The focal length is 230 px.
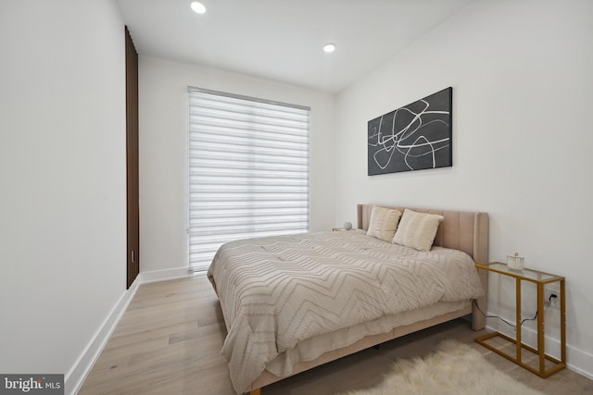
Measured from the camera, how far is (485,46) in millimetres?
1985

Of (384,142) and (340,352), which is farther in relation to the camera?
(384,142)

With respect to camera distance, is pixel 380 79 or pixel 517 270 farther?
pixel 380 79

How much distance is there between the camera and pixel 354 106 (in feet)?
11.8

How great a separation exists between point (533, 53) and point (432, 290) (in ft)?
6.25

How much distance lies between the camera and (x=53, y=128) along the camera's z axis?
3.83 feet

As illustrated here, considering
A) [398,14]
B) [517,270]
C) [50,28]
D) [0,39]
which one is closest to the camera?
[0,39]

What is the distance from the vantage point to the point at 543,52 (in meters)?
1.64

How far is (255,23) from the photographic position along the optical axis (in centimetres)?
232

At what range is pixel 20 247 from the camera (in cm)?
94

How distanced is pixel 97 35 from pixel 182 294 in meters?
2.46

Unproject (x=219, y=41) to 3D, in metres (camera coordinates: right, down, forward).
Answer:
(-0.88, -1.78, 2.60)

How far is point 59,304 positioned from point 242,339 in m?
0.97

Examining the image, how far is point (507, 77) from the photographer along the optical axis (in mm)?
1844

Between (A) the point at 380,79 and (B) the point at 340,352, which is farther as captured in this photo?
(A) the point at 380,79

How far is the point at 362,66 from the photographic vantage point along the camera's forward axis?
10.3ft

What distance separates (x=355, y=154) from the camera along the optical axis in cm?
362

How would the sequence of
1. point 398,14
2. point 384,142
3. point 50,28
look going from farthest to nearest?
point 384,142 > point 398,14 > point 50,28

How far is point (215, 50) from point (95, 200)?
218 centimetres

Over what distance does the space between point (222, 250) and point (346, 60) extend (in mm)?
2780

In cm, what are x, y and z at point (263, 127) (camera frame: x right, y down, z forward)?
(-51, -109, 356)

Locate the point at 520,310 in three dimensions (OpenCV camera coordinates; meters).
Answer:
(1.55, 0.78, 1.59)

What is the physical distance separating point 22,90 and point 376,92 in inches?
130
